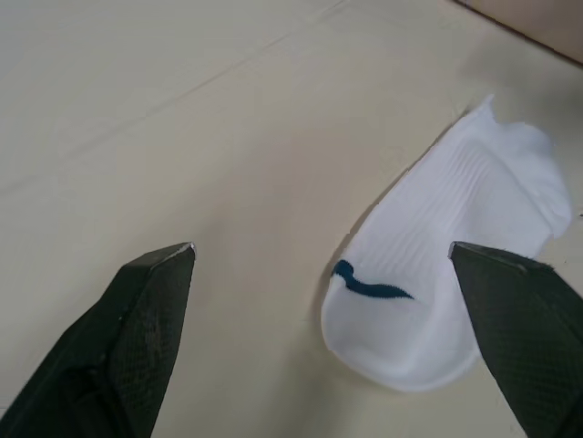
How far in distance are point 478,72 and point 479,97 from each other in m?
0.03

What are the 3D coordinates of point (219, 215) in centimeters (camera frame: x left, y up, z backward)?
(3.4, 0.1, -16.9)

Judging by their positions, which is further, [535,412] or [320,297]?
[320,297]

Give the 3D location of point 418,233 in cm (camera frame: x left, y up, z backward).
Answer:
(-6.6, -0.8, -18.8)

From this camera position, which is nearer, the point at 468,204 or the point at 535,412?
the point at 535,412

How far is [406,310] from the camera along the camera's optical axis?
16.2 cm

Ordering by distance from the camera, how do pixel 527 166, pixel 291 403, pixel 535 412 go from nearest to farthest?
pixel 535 412 → pixel 291 403 → pixel 527 166

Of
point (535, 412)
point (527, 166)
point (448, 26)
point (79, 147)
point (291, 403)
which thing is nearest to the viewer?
point (535, 412)

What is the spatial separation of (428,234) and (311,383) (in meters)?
0.10

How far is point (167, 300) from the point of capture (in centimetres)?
7.9

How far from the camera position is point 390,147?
21.7 centimetres

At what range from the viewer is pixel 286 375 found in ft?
0.45

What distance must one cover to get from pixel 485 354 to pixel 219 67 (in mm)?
212

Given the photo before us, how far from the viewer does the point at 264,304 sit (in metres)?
0.15

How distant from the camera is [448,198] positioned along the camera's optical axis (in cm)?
20.5

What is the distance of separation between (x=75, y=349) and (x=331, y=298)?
114mm

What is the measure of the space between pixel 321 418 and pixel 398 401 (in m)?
0.03

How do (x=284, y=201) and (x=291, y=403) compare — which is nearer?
(x=291, y=403)

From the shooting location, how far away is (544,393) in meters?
0.06

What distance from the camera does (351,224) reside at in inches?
7.19

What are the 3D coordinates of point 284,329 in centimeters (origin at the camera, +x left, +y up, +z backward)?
(0.3, -4.5, -14.6)

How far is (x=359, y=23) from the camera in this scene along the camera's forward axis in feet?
0.94

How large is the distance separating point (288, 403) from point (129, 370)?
0.08 m
